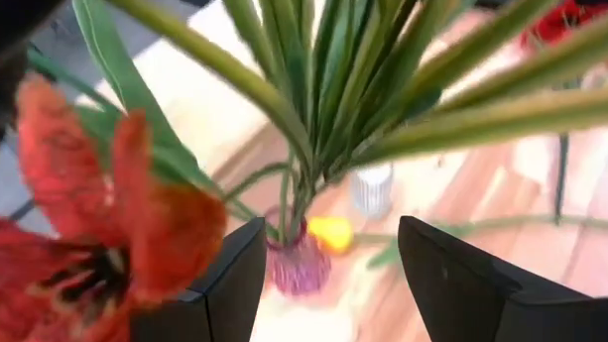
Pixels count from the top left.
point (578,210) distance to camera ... 31.4 cm.
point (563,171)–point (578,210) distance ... 4.8 cm.
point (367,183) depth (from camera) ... 32.2 cm.
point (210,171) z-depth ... 23.3 cm.
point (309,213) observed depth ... 36.5 cm.
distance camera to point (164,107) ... 28.5 cm.
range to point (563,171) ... 34.1 cm.
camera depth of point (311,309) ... 30.6 cm.
